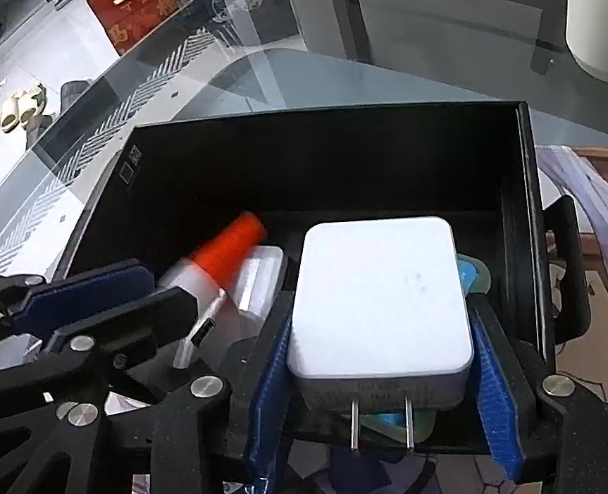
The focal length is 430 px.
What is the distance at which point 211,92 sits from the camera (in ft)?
1.071

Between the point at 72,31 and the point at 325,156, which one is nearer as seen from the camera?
the point at 325,156

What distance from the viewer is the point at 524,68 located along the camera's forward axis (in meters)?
0.244

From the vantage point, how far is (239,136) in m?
0.179

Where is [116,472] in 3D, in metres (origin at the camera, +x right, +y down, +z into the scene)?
(-0.037, 0.043, 0.069)

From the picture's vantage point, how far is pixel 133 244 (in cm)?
19.3

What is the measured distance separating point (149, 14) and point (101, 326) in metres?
1.425

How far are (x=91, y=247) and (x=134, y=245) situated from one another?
25 millimetres

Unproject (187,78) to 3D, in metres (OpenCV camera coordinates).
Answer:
(-0.108, -0.143, 0.352)

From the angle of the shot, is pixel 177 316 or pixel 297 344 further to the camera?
pixel 177 316

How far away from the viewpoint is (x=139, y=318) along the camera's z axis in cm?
12.7

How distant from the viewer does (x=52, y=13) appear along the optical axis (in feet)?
7.067

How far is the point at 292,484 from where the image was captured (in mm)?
164

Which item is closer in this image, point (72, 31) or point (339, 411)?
point (339, 411)

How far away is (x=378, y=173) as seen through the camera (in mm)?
180

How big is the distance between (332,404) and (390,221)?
5.4 centimetres

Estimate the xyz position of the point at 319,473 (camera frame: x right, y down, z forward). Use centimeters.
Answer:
(0.3, 9.5, 16.4)

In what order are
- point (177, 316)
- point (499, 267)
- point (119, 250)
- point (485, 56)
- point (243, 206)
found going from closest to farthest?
point (177, 316) → point (499, 267) → point (119, 250) → point (243, 206) → point (485, 56)

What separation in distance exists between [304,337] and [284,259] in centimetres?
9.8

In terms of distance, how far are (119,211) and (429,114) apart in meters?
0.139

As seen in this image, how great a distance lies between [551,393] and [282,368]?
0.192 feet

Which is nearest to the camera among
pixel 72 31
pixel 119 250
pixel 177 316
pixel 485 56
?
pixel 177 316

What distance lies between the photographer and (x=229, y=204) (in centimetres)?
22.2
